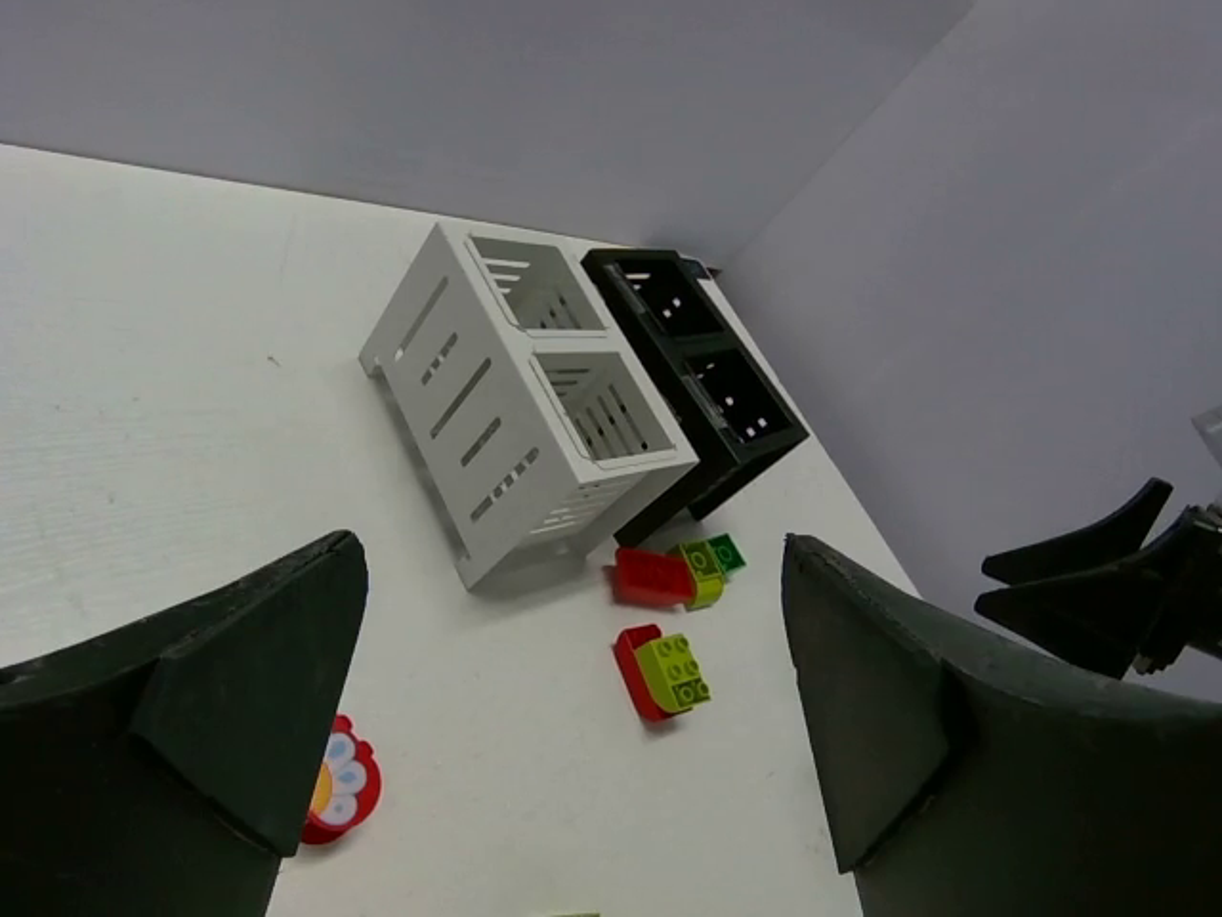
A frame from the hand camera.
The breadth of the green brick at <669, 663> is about 35 mm.
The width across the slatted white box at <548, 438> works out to 150 mm.
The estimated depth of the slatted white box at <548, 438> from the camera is 406 mm.
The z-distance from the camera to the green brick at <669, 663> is 486 mm.
